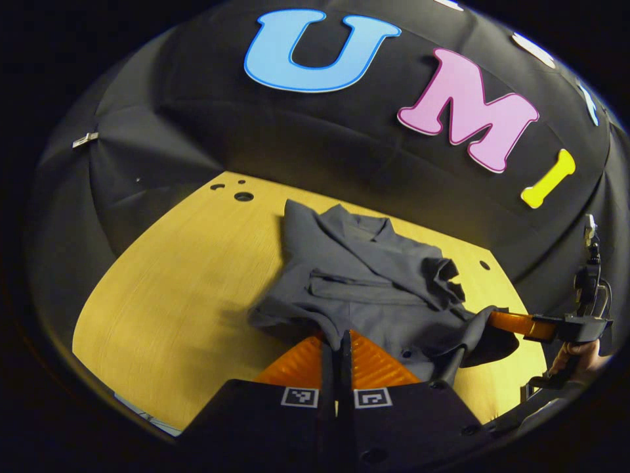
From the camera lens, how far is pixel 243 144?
517 mm

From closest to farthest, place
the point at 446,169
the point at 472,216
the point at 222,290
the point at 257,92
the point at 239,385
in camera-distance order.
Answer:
the point at 239,385
the point at 222,290
the point at 257,92
the point at 446,169
the point at 472,216

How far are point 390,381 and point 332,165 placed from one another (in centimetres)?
54.5

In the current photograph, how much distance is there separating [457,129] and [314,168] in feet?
1.292

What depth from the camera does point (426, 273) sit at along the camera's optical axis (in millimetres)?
400

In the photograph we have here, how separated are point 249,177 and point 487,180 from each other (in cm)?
74.4

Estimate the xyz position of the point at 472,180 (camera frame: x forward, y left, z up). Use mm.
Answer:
(443, -430, 183)

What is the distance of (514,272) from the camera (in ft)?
2.141

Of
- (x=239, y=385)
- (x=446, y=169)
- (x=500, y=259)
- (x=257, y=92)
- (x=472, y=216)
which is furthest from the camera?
(x=500, y=259)

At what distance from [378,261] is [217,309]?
1.040 feet

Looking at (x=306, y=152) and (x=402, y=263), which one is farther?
(x=306, y=152)

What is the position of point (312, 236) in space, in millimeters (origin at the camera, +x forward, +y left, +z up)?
(408, 5, -1)

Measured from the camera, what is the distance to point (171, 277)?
0.983 ft

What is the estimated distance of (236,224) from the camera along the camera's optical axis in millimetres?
459

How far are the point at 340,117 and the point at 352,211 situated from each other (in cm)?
31.1

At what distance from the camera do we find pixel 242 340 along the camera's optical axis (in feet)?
0.817

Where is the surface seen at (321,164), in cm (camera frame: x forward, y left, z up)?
(53.6, -1.5, 21.9)

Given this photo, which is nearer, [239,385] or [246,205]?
[239,385]

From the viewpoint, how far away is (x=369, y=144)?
45.2cm

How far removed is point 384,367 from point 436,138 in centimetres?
52.0

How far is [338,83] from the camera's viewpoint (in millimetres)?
336

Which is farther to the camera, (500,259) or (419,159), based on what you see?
(500,259)

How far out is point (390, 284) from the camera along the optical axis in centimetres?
37.6
